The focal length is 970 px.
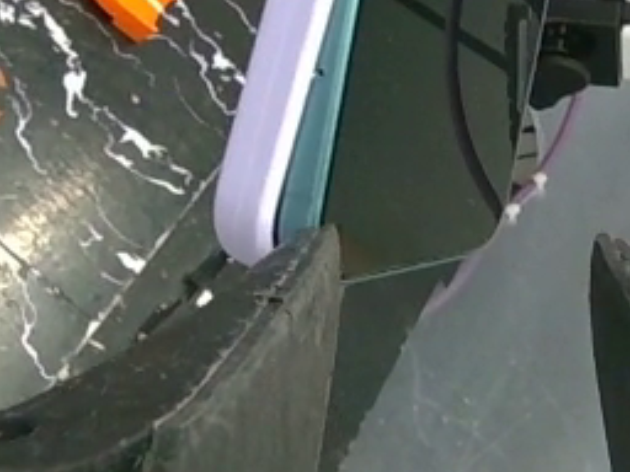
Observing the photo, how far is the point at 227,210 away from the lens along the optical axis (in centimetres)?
15.6

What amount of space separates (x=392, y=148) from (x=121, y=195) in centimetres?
31.4

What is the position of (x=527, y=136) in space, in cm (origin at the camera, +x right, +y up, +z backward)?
(14.5, 6.8, -64.6)

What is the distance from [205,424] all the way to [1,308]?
14.30 inches

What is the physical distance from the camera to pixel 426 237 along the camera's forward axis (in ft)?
0.592

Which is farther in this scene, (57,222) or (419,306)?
(419,306)

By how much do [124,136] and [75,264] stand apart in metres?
0.064

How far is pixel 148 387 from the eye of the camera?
9.1 centimetres

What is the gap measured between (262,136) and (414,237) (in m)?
0.040

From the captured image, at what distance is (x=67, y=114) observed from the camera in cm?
45.0

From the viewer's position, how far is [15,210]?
0.432 meters

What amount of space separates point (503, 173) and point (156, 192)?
11.66 inches

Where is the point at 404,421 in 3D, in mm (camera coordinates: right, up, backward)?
(52, -103, -552)

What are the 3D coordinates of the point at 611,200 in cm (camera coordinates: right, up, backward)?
(22.3, 2.6, -70.6)

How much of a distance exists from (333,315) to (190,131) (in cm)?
35.6

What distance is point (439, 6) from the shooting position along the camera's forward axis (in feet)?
0.541

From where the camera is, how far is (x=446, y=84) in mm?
173

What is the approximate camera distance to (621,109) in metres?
0.729

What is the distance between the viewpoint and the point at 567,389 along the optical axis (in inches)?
25.32
